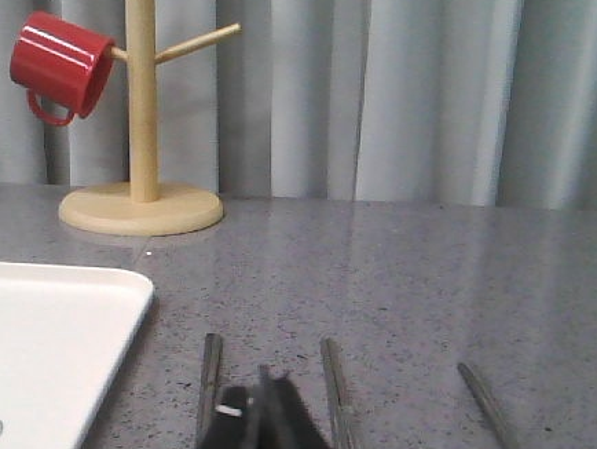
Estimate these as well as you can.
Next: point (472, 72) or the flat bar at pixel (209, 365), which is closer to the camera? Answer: the flat bar at pixel (209, 365)
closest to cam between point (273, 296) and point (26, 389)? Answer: point (26, 389)
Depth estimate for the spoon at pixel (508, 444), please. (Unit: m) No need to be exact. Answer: 0.31 meters
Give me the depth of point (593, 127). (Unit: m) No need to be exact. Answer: 0.70 meters
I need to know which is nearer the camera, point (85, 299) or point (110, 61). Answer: point (85, 299)
